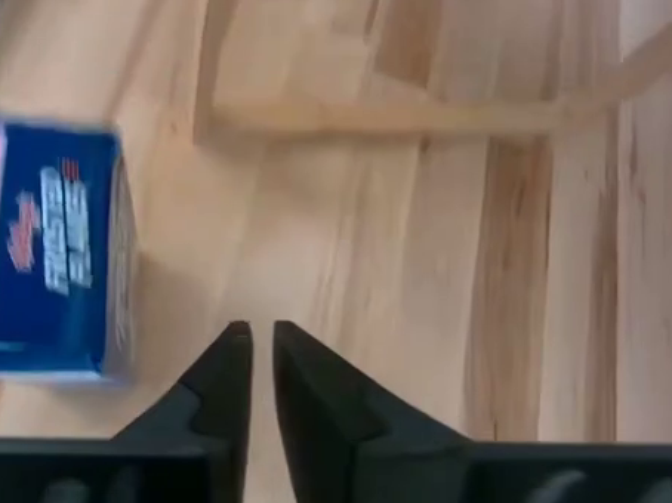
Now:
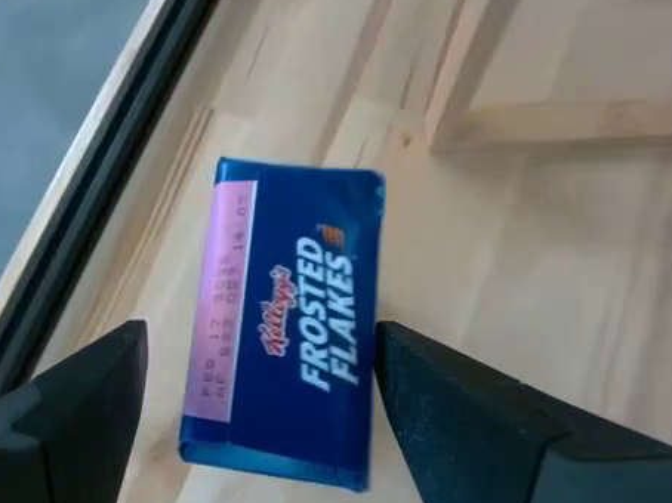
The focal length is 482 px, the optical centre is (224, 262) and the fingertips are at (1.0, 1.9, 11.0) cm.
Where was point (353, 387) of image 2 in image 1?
[87, 289]
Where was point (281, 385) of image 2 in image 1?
[33, 294]
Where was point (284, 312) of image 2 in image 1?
[29, 230]
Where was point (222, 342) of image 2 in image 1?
out of view
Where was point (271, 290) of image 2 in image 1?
[18, 213]
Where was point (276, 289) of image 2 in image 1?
[22, 211]
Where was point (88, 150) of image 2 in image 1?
out of view
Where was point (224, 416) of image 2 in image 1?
out of view
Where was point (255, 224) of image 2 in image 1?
[4, 166]
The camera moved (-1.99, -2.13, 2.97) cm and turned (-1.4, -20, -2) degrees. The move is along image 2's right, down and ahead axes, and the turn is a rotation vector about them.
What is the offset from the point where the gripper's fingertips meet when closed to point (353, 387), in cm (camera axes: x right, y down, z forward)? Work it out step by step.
In image 1: (87, 289)
Lens distortion: small
Without the rotation = (87, 289) rotated by (1.4, 20, 2) degrees = (258, 275)
Shift in y = 275 - 387 = -112 px
Pixels from centre = 275 - 262 = 13 px
Depth = (focal length · move down - pixels from centre · move ahead) / shift = (482 · (-2.13) - 13 · 2.97) / (-112) = (-1026.66 - 38.61) / (-112) = -1065.27 / (-112) = 9.5 cm
Right of the camera = (x - centre x) · depth / focal length = (353 - 224) · 9.5 / 482 = 2.5 cm
Down from the camera = (y - centre y) · depth / focal length = (387 - 262) · 9.5 / 482 = 2.5 cm
Offset = (right, down, depth) - fingertips = (2.5, 2.5, 9.5) - (1.0, 1.9, 11.0) = (1.5, 0.6, -1.5) cm
Is that point where the fingertips would close? yes
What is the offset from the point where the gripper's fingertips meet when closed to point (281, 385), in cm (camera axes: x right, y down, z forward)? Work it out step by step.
In image 1: (33, 294)
Lens distortion: small
Without the rotation = (33, 294) rotated by (1.4, 20, 2) degrees = (210, 277)
Shift in y = 277 - 385 = -108 px
Pixels from centre = 277 - 262 = 15 px
Depth = (focal length · move down - pixels from centre · move ahead) / shift = (482 · (-2.13) - 15 · 2.97) / (-108) = (-1026.66 - 44.55) / (-108) = -1071.21 / (-108) = 9.9 cm
Right of the camera = (x - centre x) · depth / focal length = (281 - 224) · 9.9 / 482 = 1.2 cm
Down from the camera = (y - centre y) · depth / focal length = (385 - 262) · 9.9 / 482 = 2.5 cm
Offset = (right, down, depth) - fingertips = (1.2, 2.5, 9.9) - (1.0, 1.9, 11.0) = (0.2, 0.6, -1.1) cm
Is that point where the fingertips would close? yes
